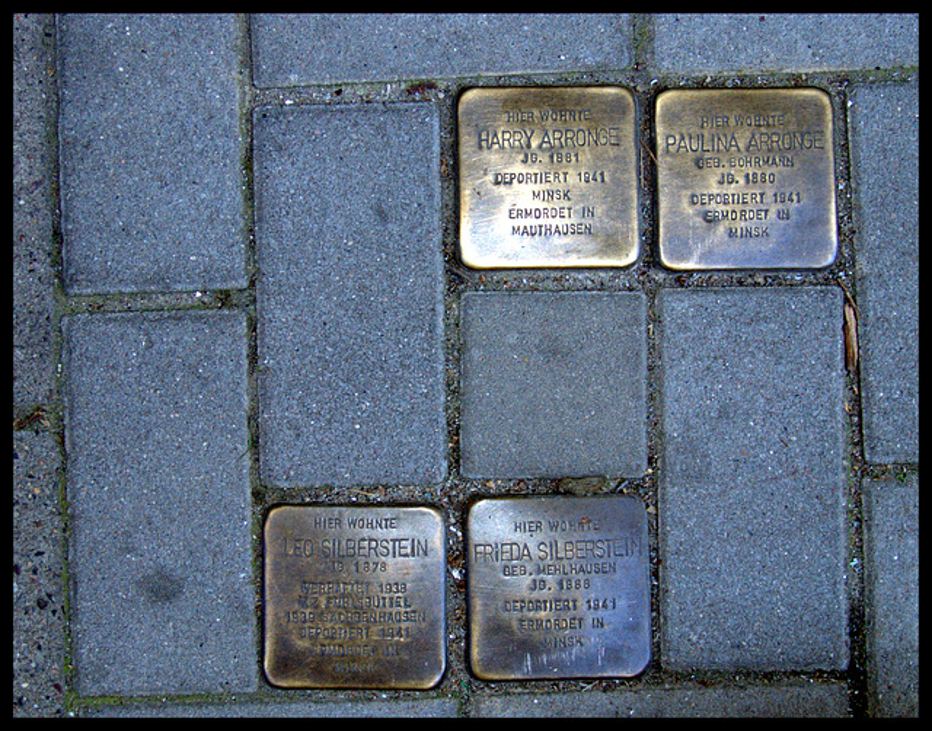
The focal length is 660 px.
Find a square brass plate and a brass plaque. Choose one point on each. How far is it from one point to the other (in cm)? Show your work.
Square brass plate: at (746, 178), depth ≈ 35.0 cm
Brass plaque: at (558, 587), depth ≈ 34.7 cm
Gap across the image ≈ 23.8 cm
Depth gap = 35.0 - 34.7 = 0.3 cm
Total distance = √(gap across the image² + depth gap²) = √(23.8² + 0.3²) = 23.8 cm
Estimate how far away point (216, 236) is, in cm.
35.8
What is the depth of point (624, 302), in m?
0.356
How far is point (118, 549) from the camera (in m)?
0.355
